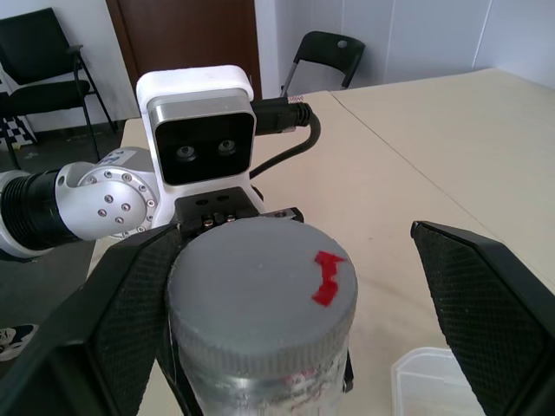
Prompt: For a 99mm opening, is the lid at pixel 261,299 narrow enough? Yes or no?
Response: yes

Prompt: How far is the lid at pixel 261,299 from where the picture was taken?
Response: 8cm

